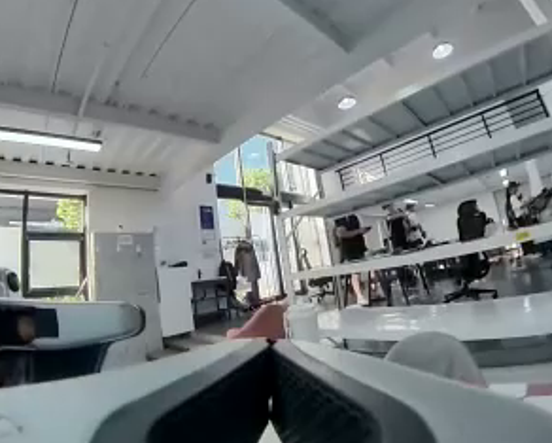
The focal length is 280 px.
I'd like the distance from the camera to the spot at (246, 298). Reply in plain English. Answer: Its depth is about 5.27 metres.
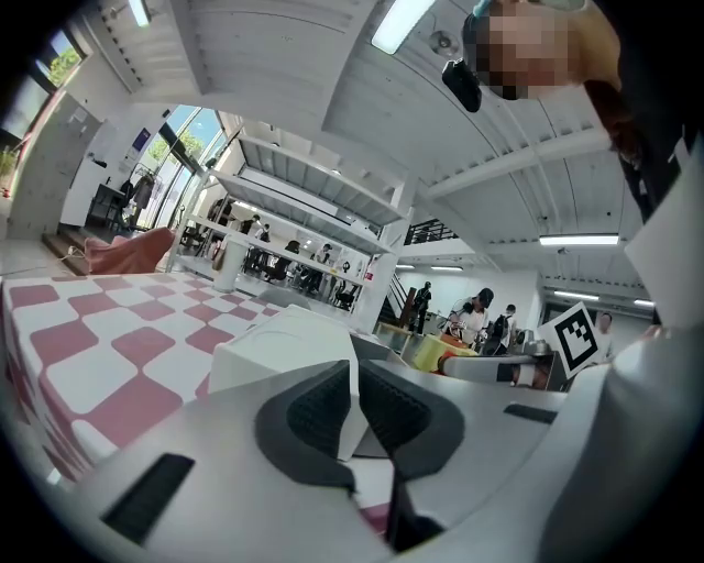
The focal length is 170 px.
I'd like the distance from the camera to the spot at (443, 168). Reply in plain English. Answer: Its depth is about 1.88 metres.
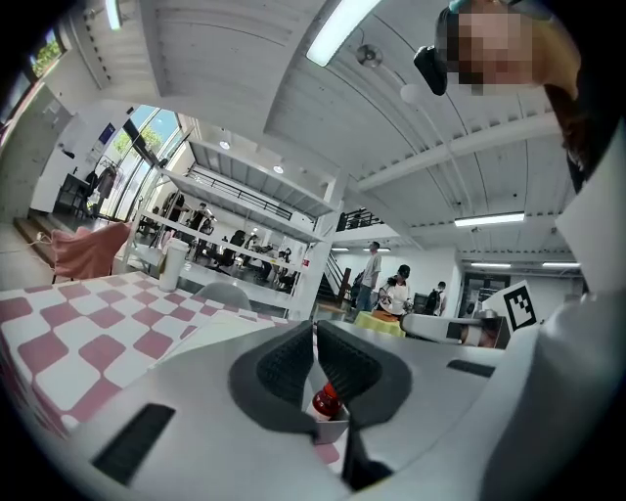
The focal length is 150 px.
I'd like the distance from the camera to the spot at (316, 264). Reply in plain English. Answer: Its depth is about 1.92 metres.
